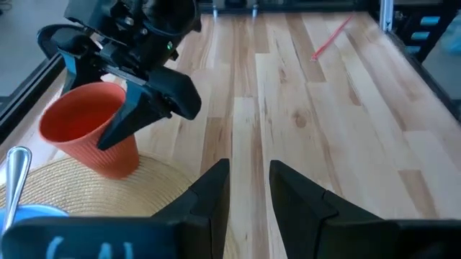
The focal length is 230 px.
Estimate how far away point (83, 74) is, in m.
0.266
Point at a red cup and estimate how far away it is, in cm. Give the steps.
Position in the image: (75, 119)
Endpoints: (77, 87), (94, 170)
Apparent span = √((94 - 77)² + (170 - 87)²) = 85 px
Real span ≈ 9.5 cm
Distance = focal length × real span / apparent span = 230 × 9.5 / 85 = 25.7 cm
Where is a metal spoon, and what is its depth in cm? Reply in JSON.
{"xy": [19, 154], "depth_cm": 22.2}
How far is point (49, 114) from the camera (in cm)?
23.8
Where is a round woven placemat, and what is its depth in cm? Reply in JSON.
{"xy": [65, 185], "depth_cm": 31.2}
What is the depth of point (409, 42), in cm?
70.1
